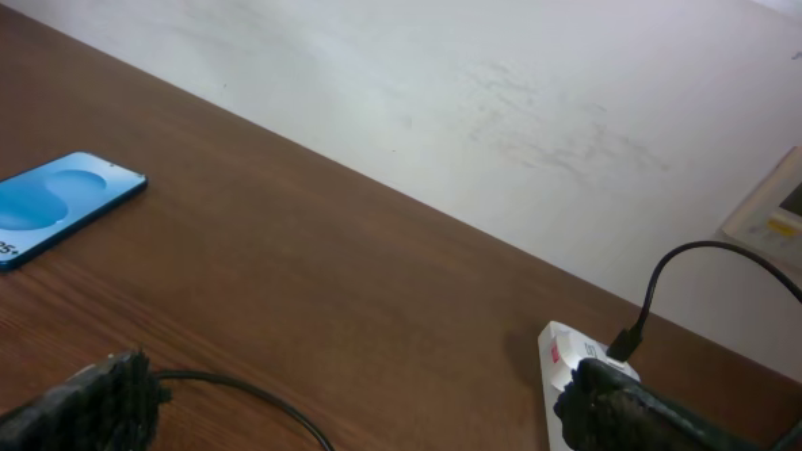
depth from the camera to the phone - 316 mm
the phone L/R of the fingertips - left
